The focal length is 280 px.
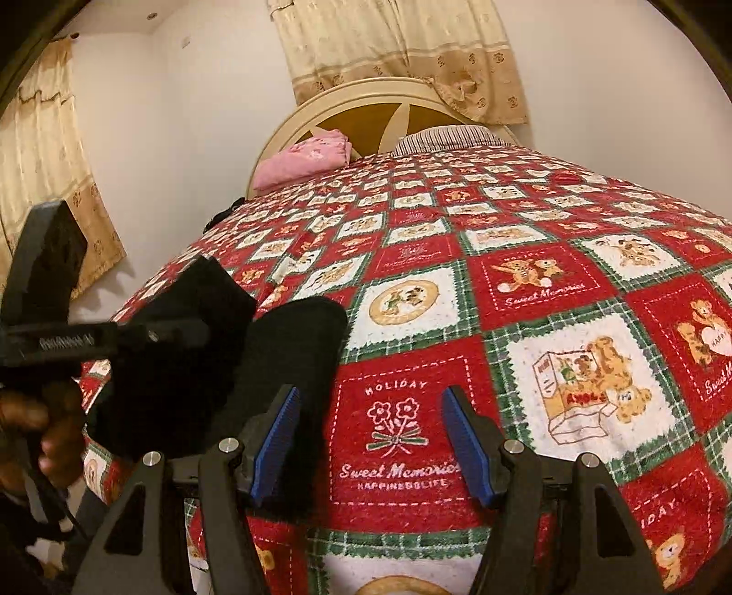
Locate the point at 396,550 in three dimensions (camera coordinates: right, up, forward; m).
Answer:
(0.010, -0.089, 0.079)

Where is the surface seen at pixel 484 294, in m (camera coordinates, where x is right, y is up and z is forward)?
(0.071, 0.013, 0.164)

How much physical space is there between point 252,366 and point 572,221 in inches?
13.31

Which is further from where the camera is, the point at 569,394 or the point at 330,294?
the point at 330,294

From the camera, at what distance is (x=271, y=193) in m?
1.37

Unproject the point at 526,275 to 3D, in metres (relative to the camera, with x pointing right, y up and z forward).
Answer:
(0.103, 0.026, 0.162)

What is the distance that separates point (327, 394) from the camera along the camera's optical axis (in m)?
0.15

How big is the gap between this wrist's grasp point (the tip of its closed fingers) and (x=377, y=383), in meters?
0.02

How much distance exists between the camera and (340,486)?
10.9cm

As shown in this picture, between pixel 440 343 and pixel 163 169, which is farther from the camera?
pixel 163 169

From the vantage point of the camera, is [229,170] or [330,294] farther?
[229,170]

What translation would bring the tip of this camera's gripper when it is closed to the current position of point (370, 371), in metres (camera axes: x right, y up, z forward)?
(0.000, 0.005, 0.026)

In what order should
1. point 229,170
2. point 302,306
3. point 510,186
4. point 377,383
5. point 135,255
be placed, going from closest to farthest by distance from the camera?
point 377,383, point 302,306, point 510,186, point 135,255, point 229,170

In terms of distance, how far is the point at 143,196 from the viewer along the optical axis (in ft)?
4.38

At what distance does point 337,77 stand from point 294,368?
1939 millimetres

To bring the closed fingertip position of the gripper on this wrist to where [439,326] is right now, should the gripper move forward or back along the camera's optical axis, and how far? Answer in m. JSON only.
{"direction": "forward", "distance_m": 0.029}

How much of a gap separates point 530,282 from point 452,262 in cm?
7.3

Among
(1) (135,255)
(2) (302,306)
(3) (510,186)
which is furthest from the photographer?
(1) (135,255)

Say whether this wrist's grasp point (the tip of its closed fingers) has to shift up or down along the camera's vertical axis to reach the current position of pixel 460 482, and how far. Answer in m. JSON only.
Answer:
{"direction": "down", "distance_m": 0.029}

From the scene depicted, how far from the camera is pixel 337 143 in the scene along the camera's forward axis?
1370 mm

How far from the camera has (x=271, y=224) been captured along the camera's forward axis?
65.0cm

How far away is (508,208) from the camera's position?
0.37m

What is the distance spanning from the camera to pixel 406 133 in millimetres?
1477

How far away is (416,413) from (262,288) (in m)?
0.30

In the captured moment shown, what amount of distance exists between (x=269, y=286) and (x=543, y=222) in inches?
13.74

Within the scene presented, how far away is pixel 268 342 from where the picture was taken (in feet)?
0.58

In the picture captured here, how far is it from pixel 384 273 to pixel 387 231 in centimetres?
16.6
